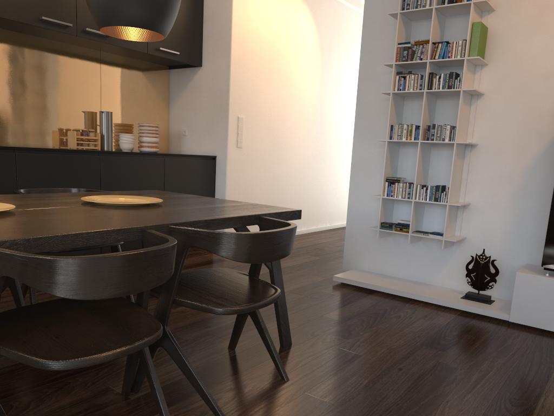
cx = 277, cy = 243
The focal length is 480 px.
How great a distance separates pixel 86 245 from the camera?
56.1 inches

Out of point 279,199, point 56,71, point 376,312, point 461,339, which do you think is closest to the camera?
point 461,339

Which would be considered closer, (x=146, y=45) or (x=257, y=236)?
(x=257, y=236)

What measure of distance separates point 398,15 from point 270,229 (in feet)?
6.83

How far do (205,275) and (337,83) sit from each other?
4.58 meters

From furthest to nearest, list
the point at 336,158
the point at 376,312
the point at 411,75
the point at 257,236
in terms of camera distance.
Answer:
the point at 336,158
the point at 411,75
the point at 376,312
the point at 257,236

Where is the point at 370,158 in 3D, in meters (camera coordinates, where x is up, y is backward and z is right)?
(0.66, -3.70, 0.73)

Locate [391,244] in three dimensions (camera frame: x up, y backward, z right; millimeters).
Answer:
(-4, -3671, 882)

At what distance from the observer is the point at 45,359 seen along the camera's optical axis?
47.4 inches

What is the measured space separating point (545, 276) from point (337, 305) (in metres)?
1.22

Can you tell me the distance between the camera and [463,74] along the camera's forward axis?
3.01m

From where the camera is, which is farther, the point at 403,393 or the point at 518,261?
the point at 518,261

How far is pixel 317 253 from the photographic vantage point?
470 centimetres

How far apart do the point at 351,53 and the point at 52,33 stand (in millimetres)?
3694

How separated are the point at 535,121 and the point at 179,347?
2.60 meters

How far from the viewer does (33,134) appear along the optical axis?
13.0ft

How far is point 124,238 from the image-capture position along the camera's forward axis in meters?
1.53

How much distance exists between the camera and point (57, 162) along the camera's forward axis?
343 centimetres

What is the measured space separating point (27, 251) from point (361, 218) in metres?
2.86

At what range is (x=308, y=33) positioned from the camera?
5.32m

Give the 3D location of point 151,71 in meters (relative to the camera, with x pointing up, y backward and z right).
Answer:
(1.72, -4.76, -1.25)

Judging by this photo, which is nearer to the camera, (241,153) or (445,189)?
(445,189)

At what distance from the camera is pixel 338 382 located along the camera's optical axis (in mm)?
2027
